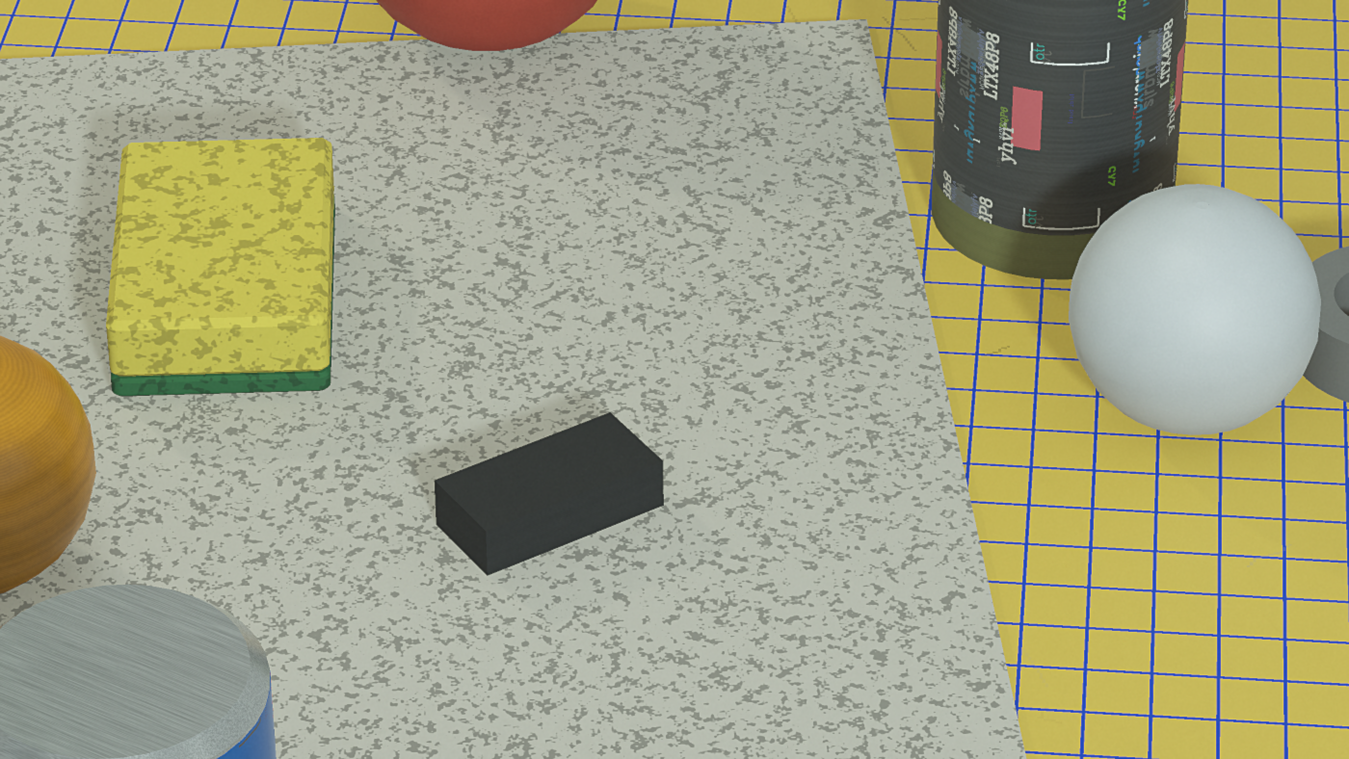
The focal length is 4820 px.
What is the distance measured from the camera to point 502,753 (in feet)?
3.886

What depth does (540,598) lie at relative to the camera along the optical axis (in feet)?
4.048

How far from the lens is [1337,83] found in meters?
1.435

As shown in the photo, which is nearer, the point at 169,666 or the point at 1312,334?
the point at 169,666

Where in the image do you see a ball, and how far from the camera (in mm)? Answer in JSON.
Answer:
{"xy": [1195, 309], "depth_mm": 1249}

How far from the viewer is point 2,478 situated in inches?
47.06

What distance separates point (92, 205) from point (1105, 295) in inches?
12.01

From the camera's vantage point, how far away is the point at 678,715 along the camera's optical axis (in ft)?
3.924

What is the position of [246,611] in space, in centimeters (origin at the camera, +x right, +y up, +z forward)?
(-10.9, -5.9, 123.0)

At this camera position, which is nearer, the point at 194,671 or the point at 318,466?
the point at 194,671

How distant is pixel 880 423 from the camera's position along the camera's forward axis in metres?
1.294

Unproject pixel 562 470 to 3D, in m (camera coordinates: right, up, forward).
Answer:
(-0.029, -0.024, 1.253)

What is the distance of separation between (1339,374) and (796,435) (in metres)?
0.148

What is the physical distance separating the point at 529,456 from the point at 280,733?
112 mm

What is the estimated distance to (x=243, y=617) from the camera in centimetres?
122.8

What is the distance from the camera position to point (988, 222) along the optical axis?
1349 millimetres

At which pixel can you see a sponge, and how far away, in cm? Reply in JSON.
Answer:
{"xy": [223, 268], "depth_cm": 131.2}

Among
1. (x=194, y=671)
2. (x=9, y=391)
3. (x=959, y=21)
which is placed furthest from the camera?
(x=959, y=21)

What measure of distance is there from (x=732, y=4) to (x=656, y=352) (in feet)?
0.612
